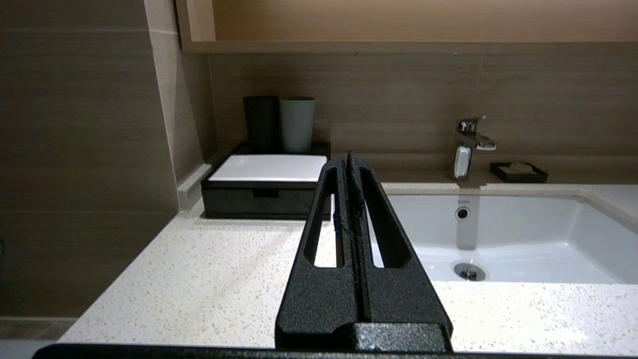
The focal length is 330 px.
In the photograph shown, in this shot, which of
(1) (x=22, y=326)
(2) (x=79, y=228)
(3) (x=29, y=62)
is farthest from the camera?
(1) (x=22, y=326)

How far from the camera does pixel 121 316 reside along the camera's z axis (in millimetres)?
359

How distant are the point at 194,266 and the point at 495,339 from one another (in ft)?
1.20

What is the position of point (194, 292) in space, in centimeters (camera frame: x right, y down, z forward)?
(-15.1, 13.1, 39.3)

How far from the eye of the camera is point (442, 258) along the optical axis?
707 millimetres

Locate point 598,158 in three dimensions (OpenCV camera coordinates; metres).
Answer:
(0.656, -0.061, 0.755)

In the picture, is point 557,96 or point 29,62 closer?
point 29,62

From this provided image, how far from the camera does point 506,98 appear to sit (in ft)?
2.36

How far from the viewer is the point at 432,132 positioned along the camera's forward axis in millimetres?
758

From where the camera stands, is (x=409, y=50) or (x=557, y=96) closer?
(x=409, y=50)

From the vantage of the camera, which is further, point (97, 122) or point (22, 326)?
point (22, 326)

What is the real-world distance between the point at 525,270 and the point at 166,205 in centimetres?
70.9

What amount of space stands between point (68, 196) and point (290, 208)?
40.9 cm

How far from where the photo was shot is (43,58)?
19.46 inches

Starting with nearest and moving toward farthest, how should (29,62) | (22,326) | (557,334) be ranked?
(557,334) < (29,62) < (22,326)

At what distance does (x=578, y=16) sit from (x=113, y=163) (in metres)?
0.93

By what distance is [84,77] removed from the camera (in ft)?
1.65

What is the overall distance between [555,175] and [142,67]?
86.9 cm

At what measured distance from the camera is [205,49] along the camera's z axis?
1.889 ft

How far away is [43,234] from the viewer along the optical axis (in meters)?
0.62

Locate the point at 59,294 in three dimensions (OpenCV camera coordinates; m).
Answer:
(-0.546, 0.232, 0.683)

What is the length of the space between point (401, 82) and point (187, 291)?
0.59 m

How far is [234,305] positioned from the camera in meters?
0.37
